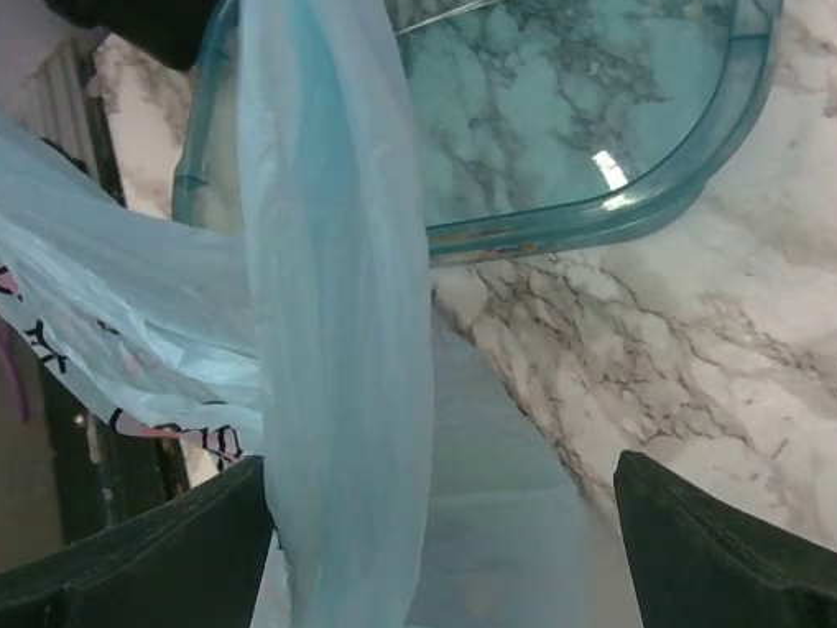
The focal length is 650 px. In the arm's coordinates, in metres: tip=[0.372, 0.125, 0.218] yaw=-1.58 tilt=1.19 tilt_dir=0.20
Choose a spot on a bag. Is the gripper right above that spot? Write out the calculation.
Bag: at (280, 341)
Where the gripper would land: (642, 518)
Error right in the image ≈ -0.017 m
Error up in the image ≈ 0.023 m
Image right, in the arm's axes = (cos(yaw), sin(yaw)) = (cos(-1.58), sin(-1.58)) = (-0.009, -1.000)
Image up, in the arm's axes = (-sin(yaw), cos(yaw)) = (1.000, -0.009)
Move = error right × image right + error up × image up = -0.017 × (-0.009, -1.000) + 0.023 × (1.000, -0.009) = (0.023, 0.017) m
Target = tip + move = (0.372, 0.125) + (0.023, 0.017) = (0.395, 0.142) m
Distance to move = √(0.023² + 0.017²) = 0.029 m
Lined up (within 0.02 m)? 0.029 ≥ 0.02, so no
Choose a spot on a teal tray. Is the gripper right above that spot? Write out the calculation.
Teal tray: at (581, 110)
Where the gripper would land: (642, 518)
Error right in the image ≈ -0.015 m
Error up in the image ≈ 0.243 m
Image right, in the arm's axes = (cos(yaw), sin(yaw)) = (cos(-1.58), sin(-1.58)) = (-0.009, -1.000)
Image up, in the arm's axes = (-sin(yaw), cos(yaw)) = (1.000, -0.009)
Move = error right × image right + error up × image up = -0.015 × (-0.009, -1.000) + 0.243 × (1.000, -0.009) = (0.243, 0.013) m
Target = tip + move = (0.372, 0.125) + (0.243, 0.013) = (0.615, 0.138) m
Distance to move = √(0.243² + 0.013²) = 0.243 m
Lined up (within 0.02 m)? 0.243 ≥ 0.02, so no
